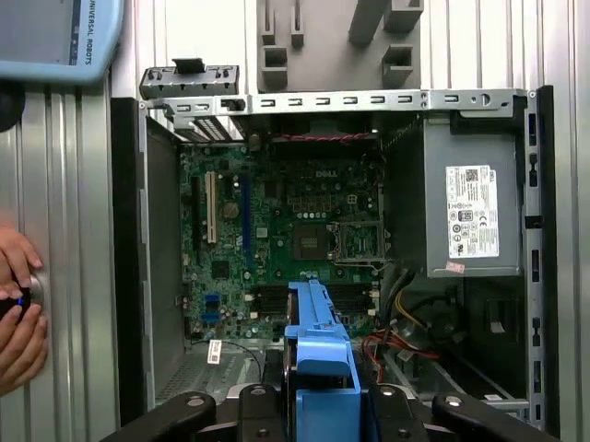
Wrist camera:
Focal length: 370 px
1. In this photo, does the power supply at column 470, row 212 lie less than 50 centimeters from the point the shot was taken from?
yes
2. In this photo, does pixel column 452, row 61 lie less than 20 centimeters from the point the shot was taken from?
no
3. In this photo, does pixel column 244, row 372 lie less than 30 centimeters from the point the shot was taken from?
no
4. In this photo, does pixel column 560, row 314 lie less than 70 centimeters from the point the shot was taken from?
yes
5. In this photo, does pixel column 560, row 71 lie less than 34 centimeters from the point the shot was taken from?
no
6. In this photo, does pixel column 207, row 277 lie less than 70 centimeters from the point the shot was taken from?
yes
